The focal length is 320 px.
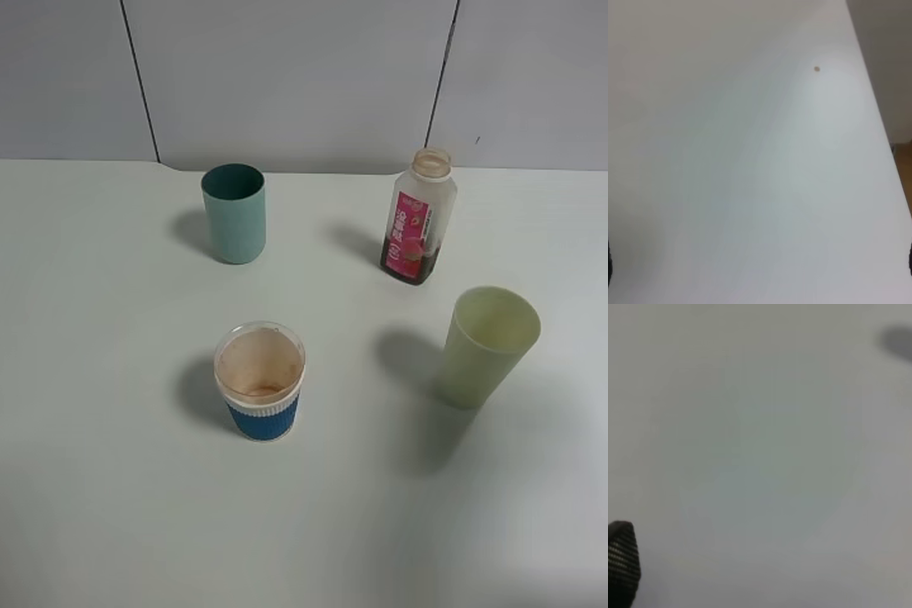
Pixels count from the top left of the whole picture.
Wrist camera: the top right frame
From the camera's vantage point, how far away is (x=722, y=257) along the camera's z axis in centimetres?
29.6

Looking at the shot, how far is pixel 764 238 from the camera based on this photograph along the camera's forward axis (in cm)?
30.8

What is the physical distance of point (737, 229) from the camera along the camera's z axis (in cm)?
31.0

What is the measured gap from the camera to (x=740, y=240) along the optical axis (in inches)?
12.00

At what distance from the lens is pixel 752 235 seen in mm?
308

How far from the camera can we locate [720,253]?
0.975 feet
